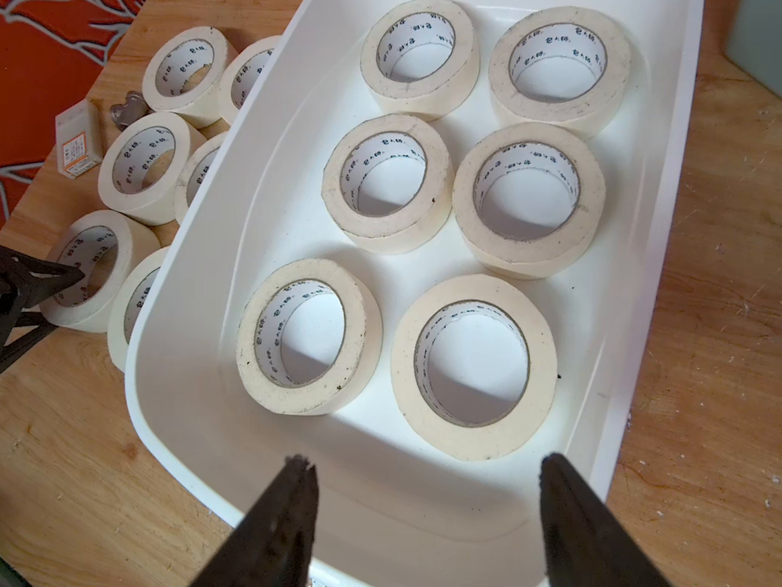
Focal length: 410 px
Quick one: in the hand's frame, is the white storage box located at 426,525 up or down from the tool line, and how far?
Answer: Go 0.192 m down.
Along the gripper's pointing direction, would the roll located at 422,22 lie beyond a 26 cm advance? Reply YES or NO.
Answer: YES
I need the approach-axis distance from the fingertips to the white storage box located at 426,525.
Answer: About 0.104 m along the axis.
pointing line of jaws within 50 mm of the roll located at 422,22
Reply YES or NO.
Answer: NO
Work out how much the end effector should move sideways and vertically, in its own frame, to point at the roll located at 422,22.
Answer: Shift 0.006 m left and 0.091 m up.
